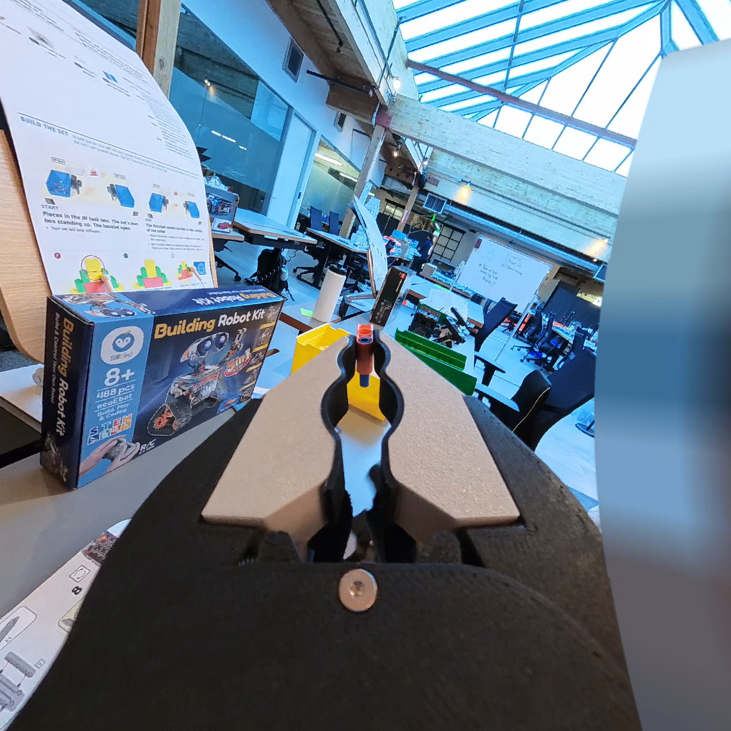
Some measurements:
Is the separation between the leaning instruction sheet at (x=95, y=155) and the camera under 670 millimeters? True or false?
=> True
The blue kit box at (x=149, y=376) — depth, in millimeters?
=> The distance between the lens and the blue kit box at (x=149, y=376) is 392 millimeters.
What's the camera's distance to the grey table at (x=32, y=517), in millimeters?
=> The depth of the grey table at (x=32, y=517) is 343 millimeters.
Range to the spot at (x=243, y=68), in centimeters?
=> The range from the camera to the spot at (x=243, y=68) is 461.1 centimeters.
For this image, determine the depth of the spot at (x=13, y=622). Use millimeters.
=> The camera is separated from the spot at (x=13, y=622) by 270 millimeters.
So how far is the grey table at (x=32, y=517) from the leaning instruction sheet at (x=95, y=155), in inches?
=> The estimated distance from the leaning instruction sheet at (x=95, y=155) to the grey table at (x=32, y=517) is 16.3 inches.
